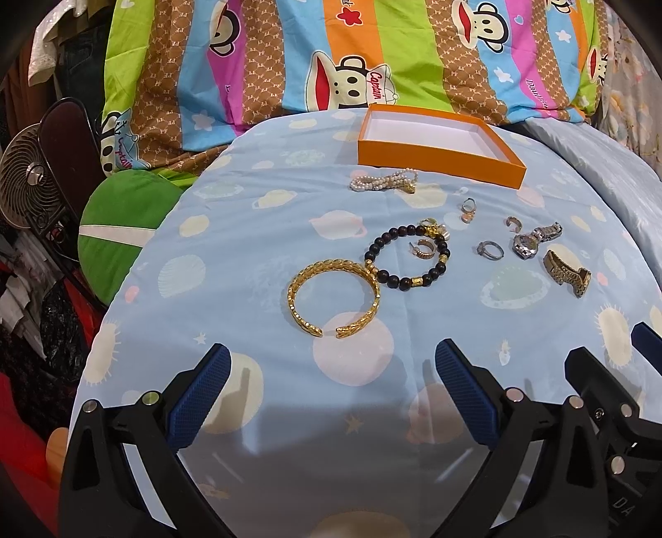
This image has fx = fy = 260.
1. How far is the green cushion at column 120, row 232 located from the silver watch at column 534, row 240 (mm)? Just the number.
608
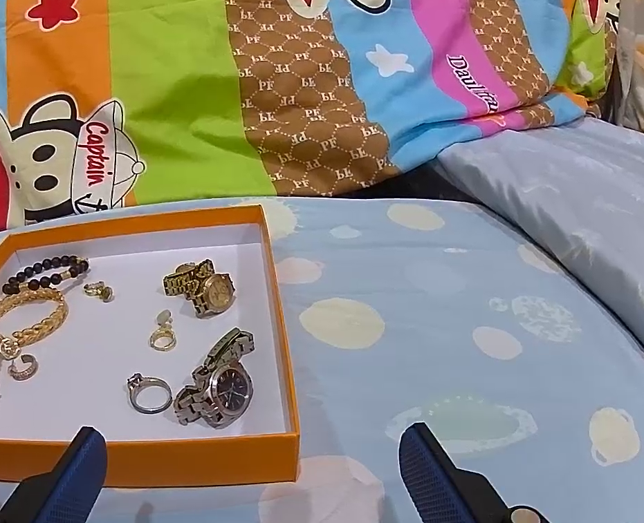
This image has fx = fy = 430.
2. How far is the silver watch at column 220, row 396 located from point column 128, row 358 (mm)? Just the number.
69
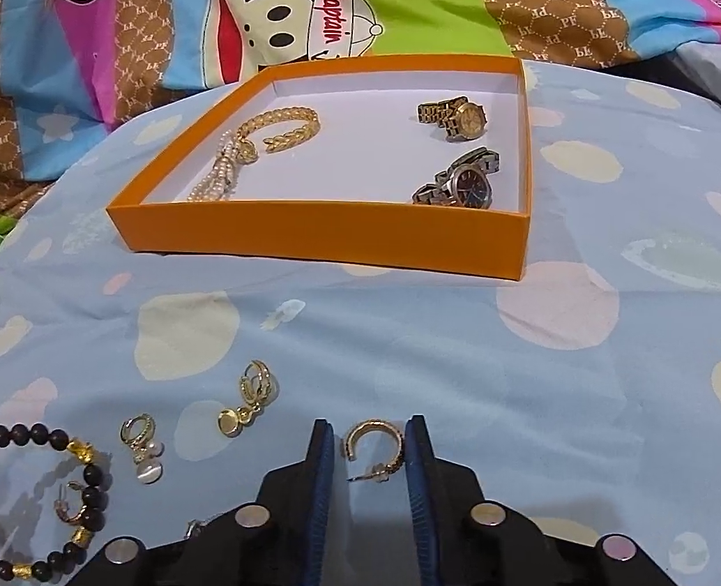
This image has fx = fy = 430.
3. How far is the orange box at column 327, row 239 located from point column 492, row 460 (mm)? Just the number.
105
